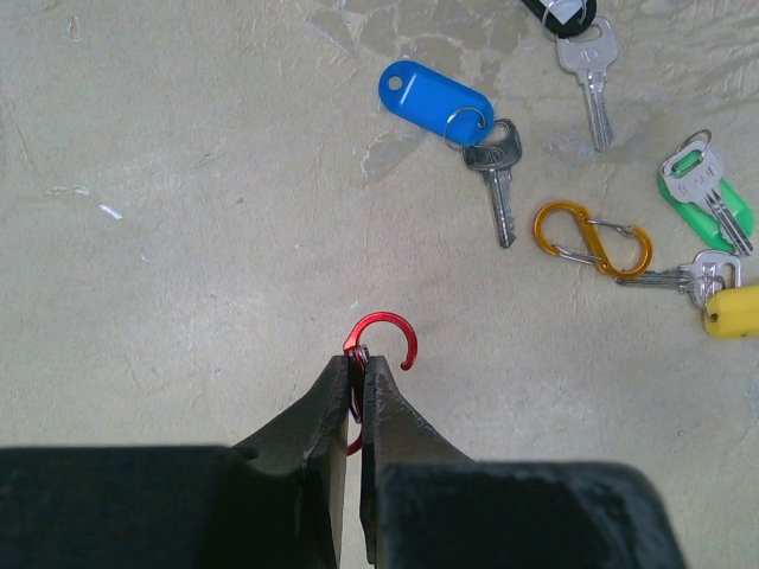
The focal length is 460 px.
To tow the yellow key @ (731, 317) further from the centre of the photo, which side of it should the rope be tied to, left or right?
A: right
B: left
A: right
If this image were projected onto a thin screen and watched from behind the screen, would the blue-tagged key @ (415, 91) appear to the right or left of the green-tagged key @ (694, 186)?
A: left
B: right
B: right
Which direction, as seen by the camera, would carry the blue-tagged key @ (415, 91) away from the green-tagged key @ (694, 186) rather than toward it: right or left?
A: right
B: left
B: left
